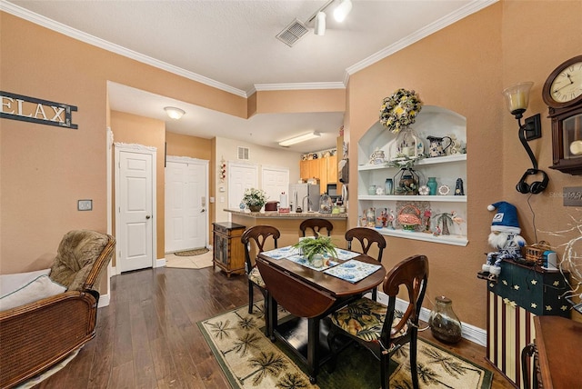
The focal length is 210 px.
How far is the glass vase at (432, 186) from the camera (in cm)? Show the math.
Edges: (432, 177), (432, 195)
Actual span ≈ 19.2 cm
Span in the image = 195 - 177 = 18 px
Depth = focal length * actual span / span in the image = 210 * 19.2 / 18 = 224.0 cm
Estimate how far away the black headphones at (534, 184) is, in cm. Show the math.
Edges: (517, 182), (548, 182)
Actual span ≈ 22.7 cm
Span in the image = 548 - 517 = 31 px
Depth = focal length * actual span / span in the image = 210 * 22.7 / 31 = 153.8 cm
